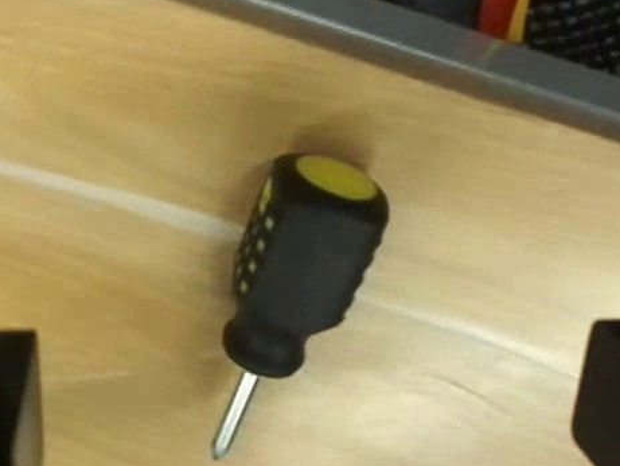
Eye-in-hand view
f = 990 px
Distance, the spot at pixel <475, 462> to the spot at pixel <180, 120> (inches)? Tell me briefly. Somewhere around 6 inches.
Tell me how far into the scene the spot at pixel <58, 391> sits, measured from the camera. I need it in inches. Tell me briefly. Maybe 13 inches.
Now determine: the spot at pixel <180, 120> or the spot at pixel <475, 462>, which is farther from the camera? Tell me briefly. Farther: the spot at pixel <475, 462>
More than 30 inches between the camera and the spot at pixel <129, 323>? Nope
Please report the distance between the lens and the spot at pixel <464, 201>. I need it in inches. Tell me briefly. 12 inches.
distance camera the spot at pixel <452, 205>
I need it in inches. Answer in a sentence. The depth is 12 inches.
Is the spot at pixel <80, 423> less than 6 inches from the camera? Nope
